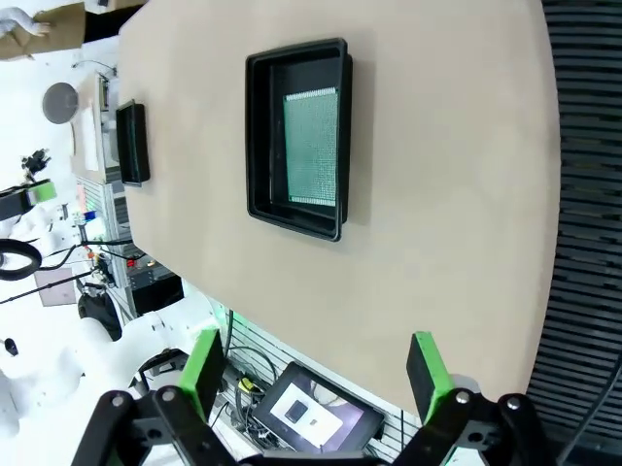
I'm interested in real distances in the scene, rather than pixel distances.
straight-line distance pixel (x=426, y=66) to pixel (x=537, y=163) ... 12.0 cm.
foreground pick, pixel (x=130, y=330) vs pixel (x=85, y=62) ... Pixel (x=130, y=330).
3D dist pixel (x=85, y=62) to pixel (x=491, y=86) ... 356.1 cm.
pixel (x=325, y=391) camera depth ... 64.7 cm.
distance from camera to pixel (x=426, y=66) ... 25.2 cm.
depth of pixel (x=491, y=86) ... 22.1 cm.
farther object (pixel (x=182, y=183) | pixel (x=537, y=163)) ... Pixel (x=182, y=183).
